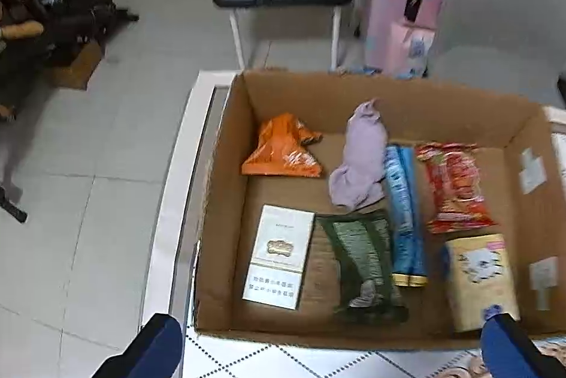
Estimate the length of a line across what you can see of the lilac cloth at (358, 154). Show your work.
True size: about 11.0 cm
Edge pixels: (355, 210), (361, 103)
Size in pixels = sqrt((361 - 355)^2 + (210 - 103)^2) = 107 px
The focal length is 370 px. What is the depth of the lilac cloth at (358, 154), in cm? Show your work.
Distance from the camera = focal length * true size / size in pixels = 370 * 11.0 / 107 = 38.0 cm
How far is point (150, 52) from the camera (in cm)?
137.2
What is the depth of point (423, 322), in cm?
36.2
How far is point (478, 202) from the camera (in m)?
0.379
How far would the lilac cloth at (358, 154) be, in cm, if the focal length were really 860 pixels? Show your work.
Distance from the camera = focal length * true size / size in pixels = 860 * 11.0 / 107 = 88.4 cm
